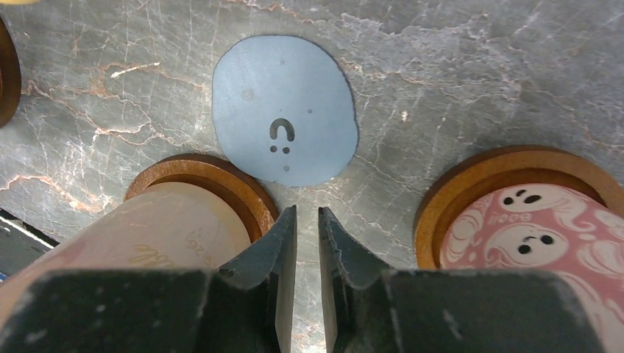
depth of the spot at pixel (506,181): 16.3 centimeters
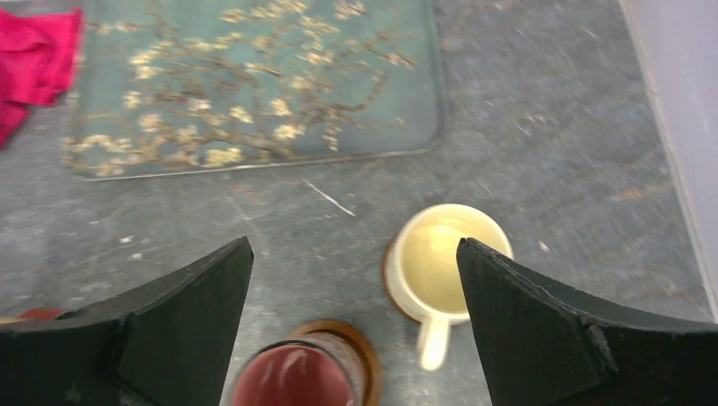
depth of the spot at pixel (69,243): 40.8 centimeters
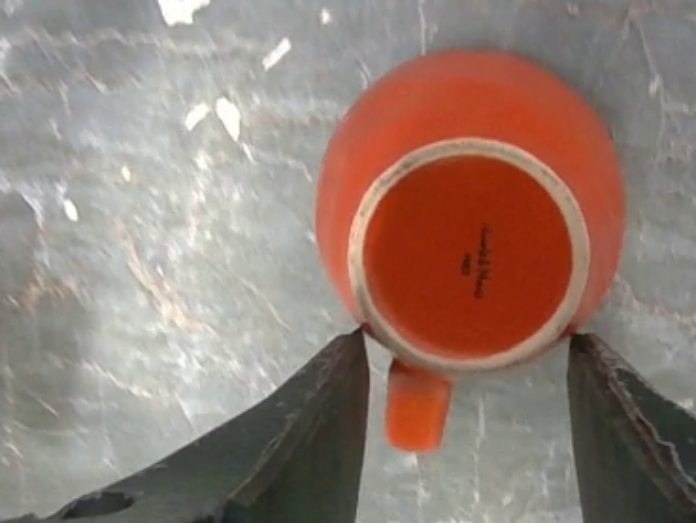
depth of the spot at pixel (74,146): 19.0 centimeters
